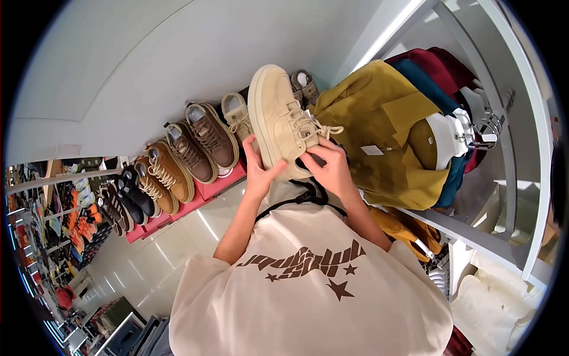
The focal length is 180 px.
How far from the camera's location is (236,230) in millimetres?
423

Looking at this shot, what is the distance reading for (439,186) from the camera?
334 mm

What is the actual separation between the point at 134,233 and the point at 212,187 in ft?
1.856

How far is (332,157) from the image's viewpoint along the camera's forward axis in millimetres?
357

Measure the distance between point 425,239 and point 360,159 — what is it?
2.004ft

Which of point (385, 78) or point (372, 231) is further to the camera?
point (372, 231)

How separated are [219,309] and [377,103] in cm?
54.2

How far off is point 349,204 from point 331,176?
3.40 inches

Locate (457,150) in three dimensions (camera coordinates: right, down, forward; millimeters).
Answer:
(328, -60, 236)

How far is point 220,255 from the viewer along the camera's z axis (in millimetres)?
420

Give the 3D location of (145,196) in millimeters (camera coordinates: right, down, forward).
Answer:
(-610, 65, 602)

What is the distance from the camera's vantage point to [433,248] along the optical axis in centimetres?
71.8

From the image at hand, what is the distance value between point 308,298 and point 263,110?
0.332 metres

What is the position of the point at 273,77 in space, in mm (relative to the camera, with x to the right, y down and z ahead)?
(-29, -204, 317)

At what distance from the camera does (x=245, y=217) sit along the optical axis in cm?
43.0

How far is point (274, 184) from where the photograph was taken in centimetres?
59.5

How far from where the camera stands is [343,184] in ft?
1.219

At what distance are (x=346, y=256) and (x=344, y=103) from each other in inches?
16.71

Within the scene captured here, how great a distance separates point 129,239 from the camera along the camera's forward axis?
67.8 cm
